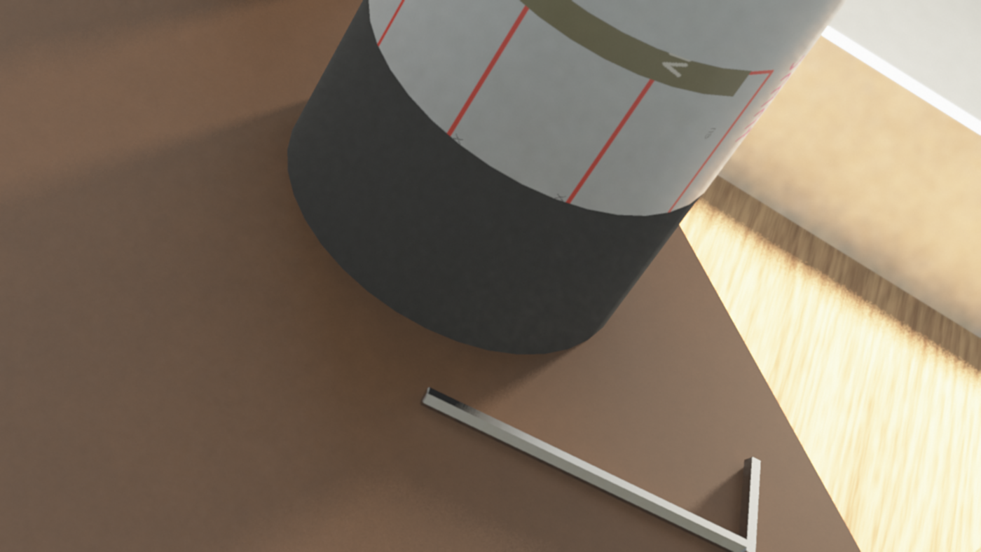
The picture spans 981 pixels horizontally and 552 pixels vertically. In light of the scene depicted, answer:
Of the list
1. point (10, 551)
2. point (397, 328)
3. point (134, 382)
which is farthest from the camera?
point (397, 328)

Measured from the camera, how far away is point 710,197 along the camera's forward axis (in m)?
1.626

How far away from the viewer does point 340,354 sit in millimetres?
355

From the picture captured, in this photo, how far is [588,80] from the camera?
332mm

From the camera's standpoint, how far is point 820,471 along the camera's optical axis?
143.9 cm

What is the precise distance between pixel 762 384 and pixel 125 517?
154mm

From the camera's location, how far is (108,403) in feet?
1.054

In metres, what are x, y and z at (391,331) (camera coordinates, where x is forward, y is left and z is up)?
(0.366, 0.019, -0.010)

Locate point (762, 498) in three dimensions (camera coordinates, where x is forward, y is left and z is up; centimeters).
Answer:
(38.3, -5.4, -4.4)

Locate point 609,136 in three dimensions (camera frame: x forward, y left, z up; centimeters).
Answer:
(33.9, -2.1, 2.4)

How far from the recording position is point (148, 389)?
328 mm

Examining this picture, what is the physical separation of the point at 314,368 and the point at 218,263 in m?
0.027

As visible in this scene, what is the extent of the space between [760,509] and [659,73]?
9.7 cm

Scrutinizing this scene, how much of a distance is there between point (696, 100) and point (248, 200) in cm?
9.1

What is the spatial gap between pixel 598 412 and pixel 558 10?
0.088m

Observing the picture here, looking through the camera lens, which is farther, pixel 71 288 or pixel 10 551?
pixel 71 288

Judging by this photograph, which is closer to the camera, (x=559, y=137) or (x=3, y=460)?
(x=3, y=460)

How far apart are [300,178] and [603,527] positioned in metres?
0.090

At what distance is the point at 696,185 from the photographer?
0.362m

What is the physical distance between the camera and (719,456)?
38.6 cm

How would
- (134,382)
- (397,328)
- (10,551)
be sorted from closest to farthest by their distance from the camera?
1. (10,551)
2. (134,382)
3. (397,328)

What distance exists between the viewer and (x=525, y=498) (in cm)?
35.2

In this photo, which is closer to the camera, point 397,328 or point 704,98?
point 704,98
